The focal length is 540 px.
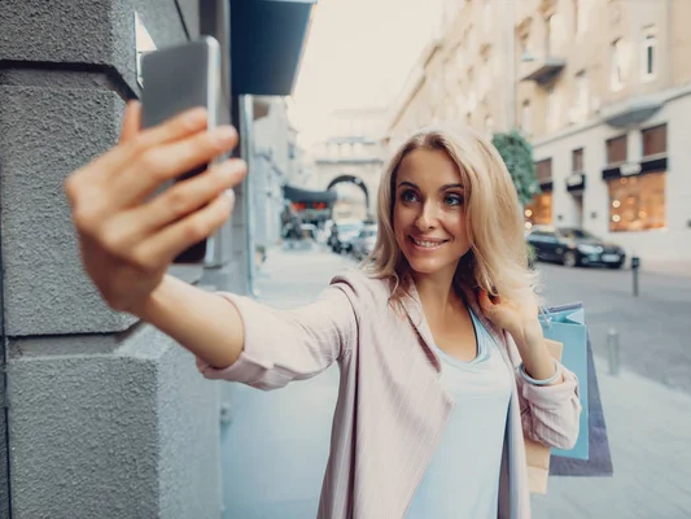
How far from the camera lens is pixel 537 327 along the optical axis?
1450 mm

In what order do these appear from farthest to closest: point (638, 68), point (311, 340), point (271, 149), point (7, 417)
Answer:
point (271, 149)
point (638, 68)
point (7, 417)
point (311, 340)

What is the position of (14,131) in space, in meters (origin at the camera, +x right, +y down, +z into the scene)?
(-0.87, -0.33, 1.42)

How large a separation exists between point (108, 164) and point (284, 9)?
13.4 ft

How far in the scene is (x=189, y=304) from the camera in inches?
30.3

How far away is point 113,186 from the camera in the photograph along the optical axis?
54 centimetres

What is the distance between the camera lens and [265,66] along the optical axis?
5766 millimetres

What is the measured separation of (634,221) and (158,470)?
23.2 metres

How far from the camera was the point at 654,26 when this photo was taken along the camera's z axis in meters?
17.7

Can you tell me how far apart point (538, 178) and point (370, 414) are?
1153 inches

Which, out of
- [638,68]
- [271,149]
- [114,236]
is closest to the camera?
[114,236]

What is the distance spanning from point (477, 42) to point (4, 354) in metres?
24.1

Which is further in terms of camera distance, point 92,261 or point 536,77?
point 536,77

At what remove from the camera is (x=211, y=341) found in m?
0.82

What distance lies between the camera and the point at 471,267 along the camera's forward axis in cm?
167

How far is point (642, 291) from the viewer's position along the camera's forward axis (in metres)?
11.8

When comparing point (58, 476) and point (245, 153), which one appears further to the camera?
point (245, 153)

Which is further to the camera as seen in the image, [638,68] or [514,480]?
[638,68]

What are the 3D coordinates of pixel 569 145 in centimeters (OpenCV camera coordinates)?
(1055, -533, 2503)

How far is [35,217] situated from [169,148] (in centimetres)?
113

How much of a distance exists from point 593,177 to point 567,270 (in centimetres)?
840

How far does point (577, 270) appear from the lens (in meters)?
17.0

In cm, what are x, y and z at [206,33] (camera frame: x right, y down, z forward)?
(-107, -174, 414)
